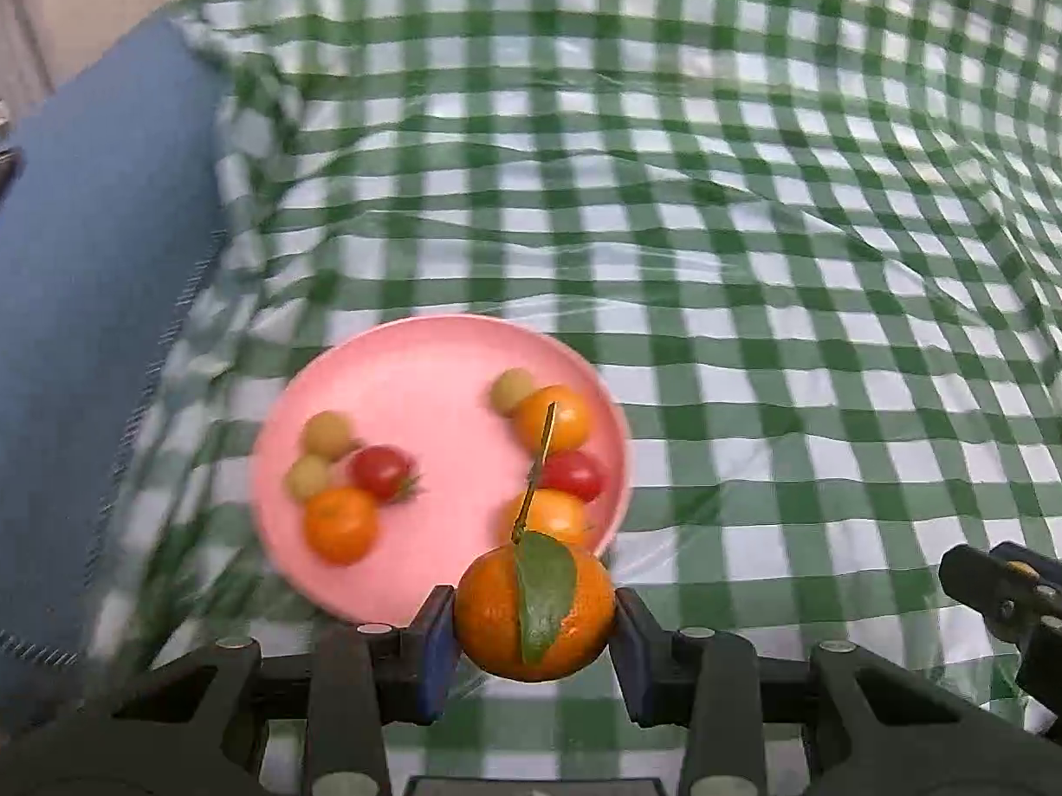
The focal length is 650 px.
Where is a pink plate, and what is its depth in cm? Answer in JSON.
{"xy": [413, 381], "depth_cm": 37.3}
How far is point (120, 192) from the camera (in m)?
0.30
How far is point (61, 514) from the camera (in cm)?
24.6
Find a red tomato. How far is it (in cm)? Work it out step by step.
Location: (572, 471)
Endpoints: (545, 463), (605, 483)
Size in pixels = sqrt((605 - 545)^2 + (483 - 463)^2) = 63 px
Real size ≈ 3.1 cm
Distance = focal length * real size / size in pixels = 650 * 3.1 / 63 = 32.0 cm
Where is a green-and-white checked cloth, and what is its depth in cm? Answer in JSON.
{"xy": [870, 174], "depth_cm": 53.0}
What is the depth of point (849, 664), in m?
0.08
